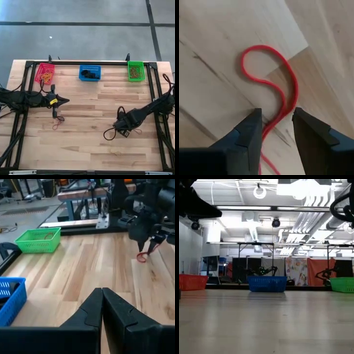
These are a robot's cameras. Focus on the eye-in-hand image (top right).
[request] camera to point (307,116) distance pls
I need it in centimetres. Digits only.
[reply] 8.9
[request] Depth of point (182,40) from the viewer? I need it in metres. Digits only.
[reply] 0.085
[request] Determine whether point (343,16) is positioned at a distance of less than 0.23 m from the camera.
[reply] yes
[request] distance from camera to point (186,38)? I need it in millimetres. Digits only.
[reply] 85
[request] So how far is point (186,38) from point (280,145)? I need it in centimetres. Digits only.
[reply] 9.9
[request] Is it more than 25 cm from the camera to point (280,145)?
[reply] no
